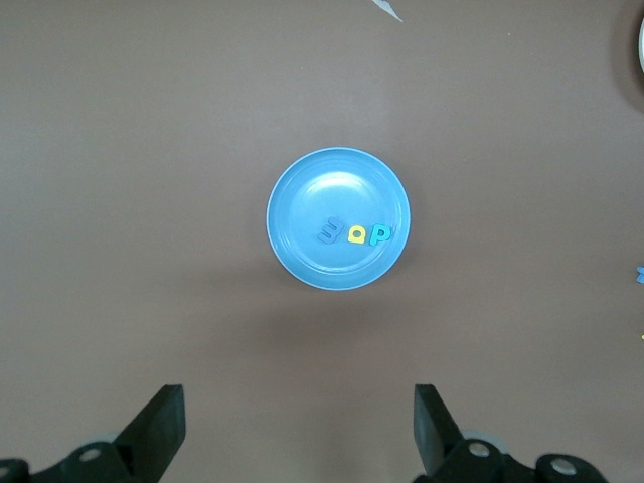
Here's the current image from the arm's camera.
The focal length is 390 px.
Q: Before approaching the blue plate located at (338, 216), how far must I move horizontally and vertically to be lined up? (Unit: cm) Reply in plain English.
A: 2.9 cm to the right and 6.9 cm up in the gripper's frame.
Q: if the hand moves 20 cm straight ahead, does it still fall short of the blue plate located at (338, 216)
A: yes
